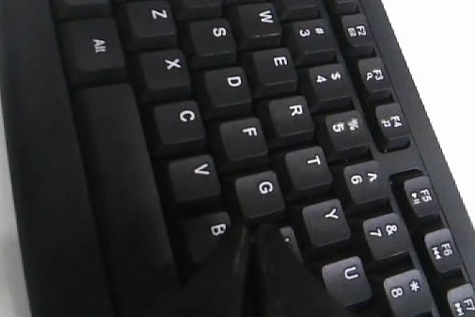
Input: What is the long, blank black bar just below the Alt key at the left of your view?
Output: It is the space bar.
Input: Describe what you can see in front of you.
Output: A black computer keyboard with white lettering lies sideways on a pale surface, with dark gripper fingers reaching in at the bottom of the view.
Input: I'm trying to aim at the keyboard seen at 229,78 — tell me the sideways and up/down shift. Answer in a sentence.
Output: Jog 7 millimetres to the left and 42 millimetres up.
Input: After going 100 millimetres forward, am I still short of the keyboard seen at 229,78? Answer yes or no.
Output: no
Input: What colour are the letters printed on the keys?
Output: White
